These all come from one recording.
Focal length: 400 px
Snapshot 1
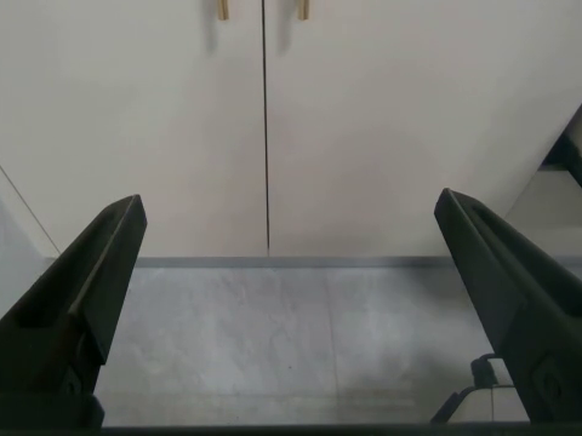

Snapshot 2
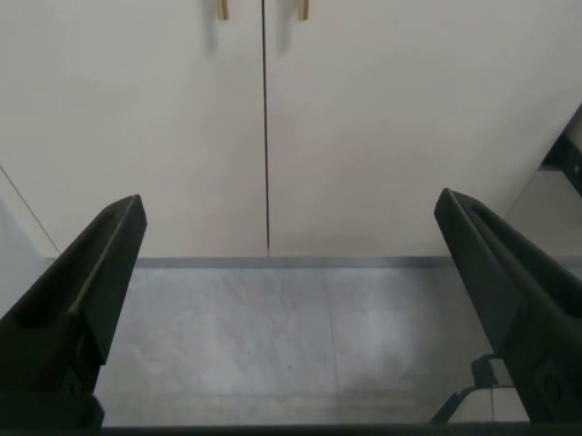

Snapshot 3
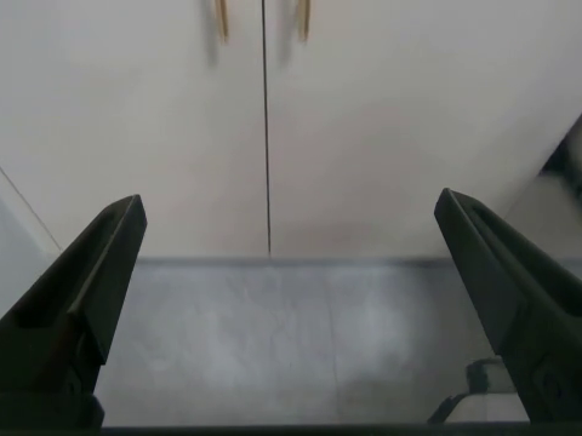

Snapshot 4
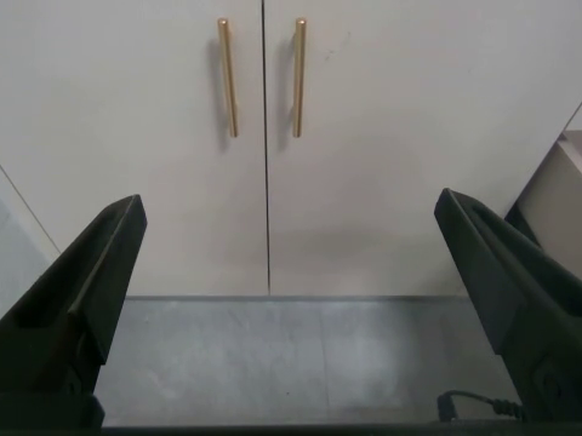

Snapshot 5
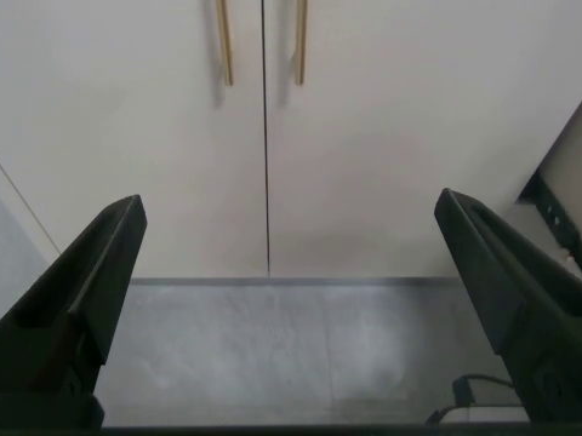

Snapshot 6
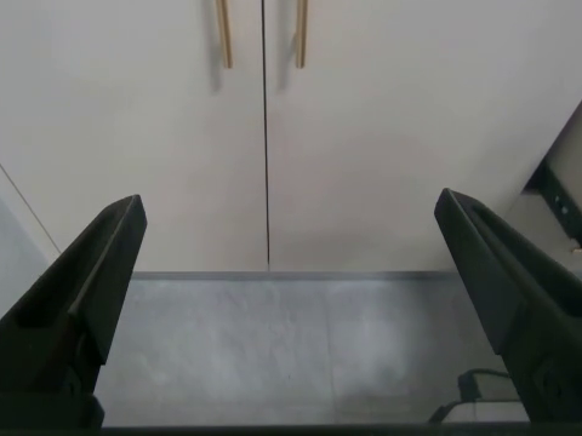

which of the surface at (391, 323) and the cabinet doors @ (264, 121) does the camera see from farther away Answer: surface at (391, 323)
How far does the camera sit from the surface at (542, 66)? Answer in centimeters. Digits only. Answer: 48.8
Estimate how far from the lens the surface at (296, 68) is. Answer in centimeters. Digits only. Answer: 46.5
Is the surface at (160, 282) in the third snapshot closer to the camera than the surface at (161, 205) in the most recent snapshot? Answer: No.
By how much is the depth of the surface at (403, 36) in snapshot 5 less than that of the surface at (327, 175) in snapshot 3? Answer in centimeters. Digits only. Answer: 15.2
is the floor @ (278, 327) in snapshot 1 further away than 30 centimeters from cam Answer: Yes.
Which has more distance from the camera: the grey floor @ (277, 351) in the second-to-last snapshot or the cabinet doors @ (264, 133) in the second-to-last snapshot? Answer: grey floor
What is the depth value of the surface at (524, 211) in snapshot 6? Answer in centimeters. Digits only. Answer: 68.7
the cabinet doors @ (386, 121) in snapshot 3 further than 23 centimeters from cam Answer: Yes.
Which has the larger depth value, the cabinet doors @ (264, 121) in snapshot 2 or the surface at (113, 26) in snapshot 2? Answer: cabinet doors @ (264, 121) in snapshot 2
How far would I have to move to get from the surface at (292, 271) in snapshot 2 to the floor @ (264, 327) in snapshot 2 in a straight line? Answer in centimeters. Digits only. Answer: 14.1
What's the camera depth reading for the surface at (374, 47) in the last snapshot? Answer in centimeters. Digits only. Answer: 45.2
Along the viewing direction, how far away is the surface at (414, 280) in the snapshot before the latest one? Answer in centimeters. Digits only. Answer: 92.8
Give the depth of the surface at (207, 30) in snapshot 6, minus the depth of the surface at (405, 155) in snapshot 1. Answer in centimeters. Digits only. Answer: -15.5
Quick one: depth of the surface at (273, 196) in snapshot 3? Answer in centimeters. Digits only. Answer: 62.2
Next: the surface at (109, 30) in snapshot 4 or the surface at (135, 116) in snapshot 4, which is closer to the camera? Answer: surface at (109, 30) in snapshot 4
